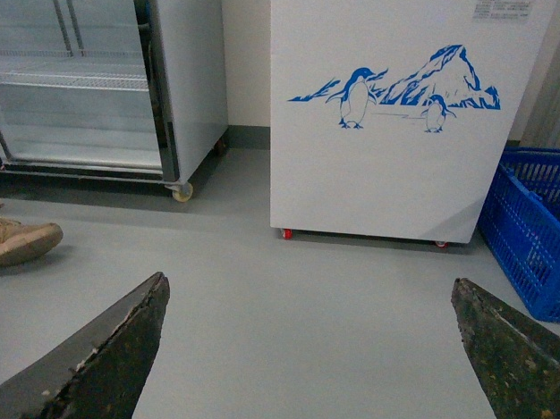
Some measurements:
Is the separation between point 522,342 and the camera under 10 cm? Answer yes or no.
yes

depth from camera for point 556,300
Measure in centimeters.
69.8 cm

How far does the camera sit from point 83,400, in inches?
2.5 in

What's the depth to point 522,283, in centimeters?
77.9 cm

